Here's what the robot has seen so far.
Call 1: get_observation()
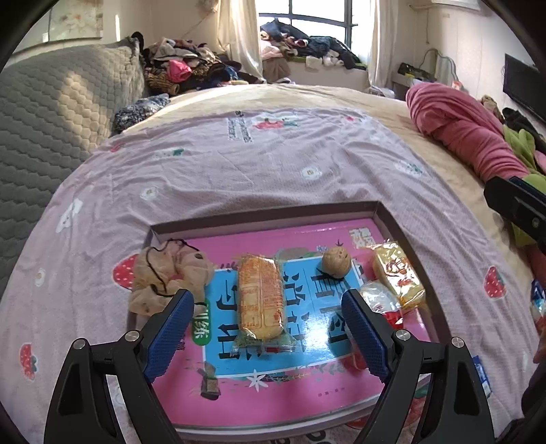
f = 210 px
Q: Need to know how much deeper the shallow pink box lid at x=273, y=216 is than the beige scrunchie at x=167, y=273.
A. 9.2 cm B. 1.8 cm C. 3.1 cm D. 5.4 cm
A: A. 9.2 cm
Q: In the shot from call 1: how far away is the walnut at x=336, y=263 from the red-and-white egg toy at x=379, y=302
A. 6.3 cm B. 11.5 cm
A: A. 6.3 cm
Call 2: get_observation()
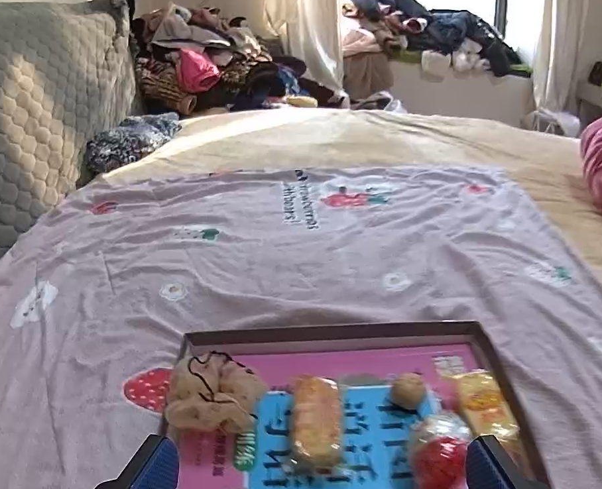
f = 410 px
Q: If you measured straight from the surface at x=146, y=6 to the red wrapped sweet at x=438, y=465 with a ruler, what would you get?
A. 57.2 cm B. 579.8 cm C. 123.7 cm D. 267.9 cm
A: D. 267.9 cm
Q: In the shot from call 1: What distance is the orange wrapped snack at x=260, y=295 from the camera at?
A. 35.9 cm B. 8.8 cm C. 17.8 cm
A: C. 17.8 cm
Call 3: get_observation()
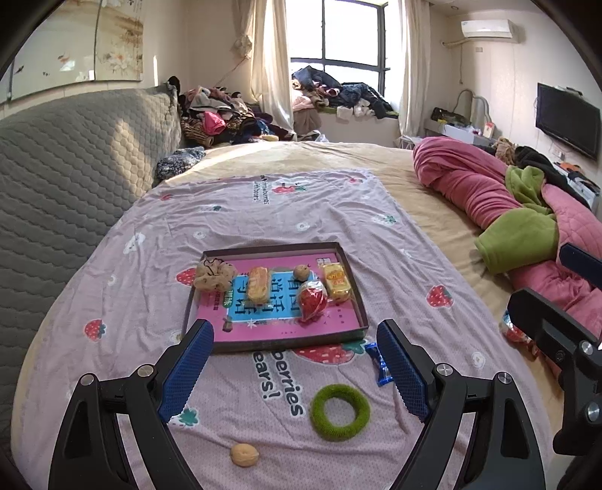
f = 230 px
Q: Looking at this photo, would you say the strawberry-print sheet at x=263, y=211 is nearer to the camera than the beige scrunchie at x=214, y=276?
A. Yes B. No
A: B. No
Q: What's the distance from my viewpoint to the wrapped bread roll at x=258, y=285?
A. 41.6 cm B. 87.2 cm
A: A. 41.6 cm
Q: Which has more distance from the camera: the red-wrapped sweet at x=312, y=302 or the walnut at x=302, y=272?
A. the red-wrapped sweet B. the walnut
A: B. the walnut
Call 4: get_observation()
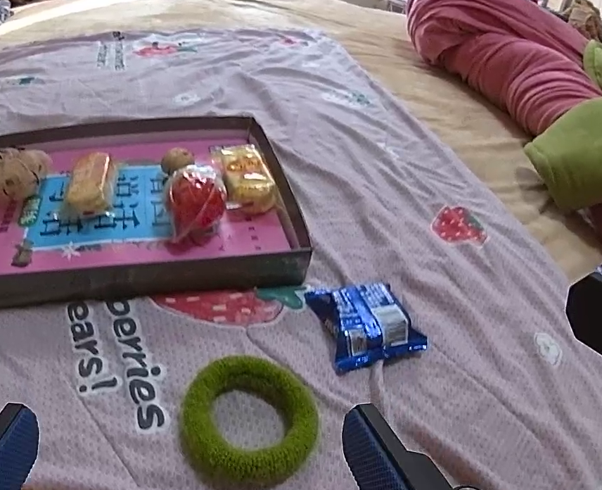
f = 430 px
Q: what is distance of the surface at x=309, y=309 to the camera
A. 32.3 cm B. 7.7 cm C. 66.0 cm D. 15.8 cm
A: A. 32.3 cm
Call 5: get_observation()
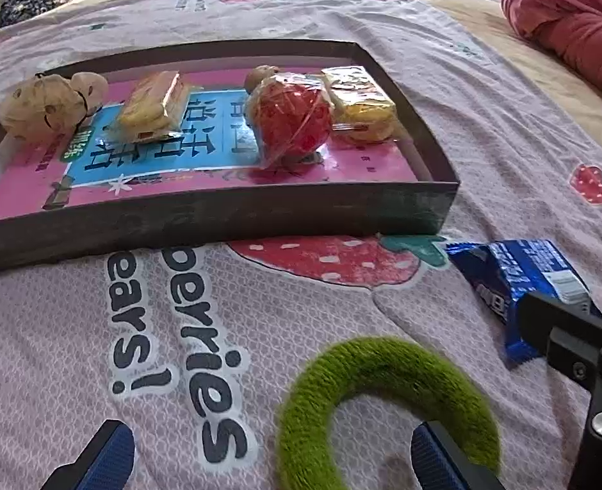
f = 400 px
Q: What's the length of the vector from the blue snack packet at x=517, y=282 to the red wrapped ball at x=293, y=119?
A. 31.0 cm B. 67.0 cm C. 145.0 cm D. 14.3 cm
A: D. 14.3 cm
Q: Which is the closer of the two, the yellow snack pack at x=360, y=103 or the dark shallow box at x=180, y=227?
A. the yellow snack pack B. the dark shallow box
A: B. the dark shallow box
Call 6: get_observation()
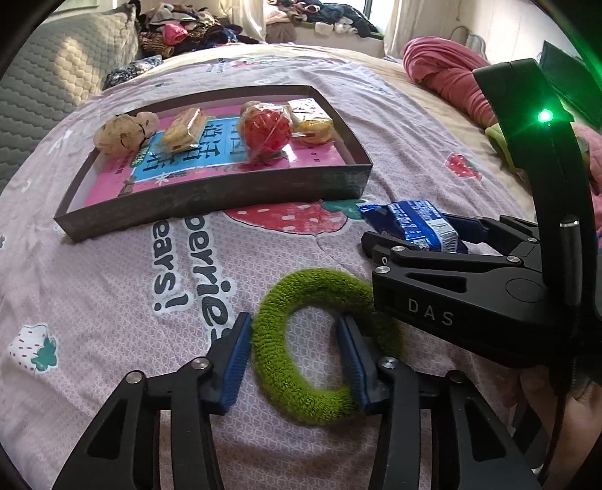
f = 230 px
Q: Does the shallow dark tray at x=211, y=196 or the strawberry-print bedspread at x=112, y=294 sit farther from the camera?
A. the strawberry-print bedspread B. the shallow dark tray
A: B. the shallow dark tray
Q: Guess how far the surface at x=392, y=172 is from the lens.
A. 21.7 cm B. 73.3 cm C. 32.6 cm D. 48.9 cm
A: A. 21.7 cm
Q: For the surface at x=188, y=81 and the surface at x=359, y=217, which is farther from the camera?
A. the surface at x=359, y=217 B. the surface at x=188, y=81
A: B. the surface at x=188, y=81
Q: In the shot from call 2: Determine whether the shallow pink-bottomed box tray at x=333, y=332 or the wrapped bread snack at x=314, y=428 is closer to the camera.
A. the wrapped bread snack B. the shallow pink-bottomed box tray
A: A. the wrapped bread snack
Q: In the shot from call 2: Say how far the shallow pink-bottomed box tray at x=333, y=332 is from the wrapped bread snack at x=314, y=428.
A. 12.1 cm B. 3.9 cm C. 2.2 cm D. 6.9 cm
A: A. 12.1 cm
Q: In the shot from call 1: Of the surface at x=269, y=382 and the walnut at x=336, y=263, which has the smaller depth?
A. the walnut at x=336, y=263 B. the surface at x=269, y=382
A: B. the surface at x=269, y=382
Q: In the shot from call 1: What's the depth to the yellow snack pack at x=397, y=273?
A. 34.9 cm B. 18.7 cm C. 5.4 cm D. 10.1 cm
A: B. 18.7 cm
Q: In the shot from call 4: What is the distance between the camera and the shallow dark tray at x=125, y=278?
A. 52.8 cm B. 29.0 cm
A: B. 29.0 cm
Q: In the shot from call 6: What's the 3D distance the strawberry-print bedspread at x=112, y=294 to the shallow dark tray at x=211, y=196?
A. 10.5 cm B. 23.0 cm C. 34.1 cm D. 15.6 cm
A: A. 10.5 cm
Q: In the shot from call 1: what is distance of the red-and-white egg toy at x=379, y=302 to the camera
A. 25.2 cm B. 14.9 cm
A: B. 14.9 cm
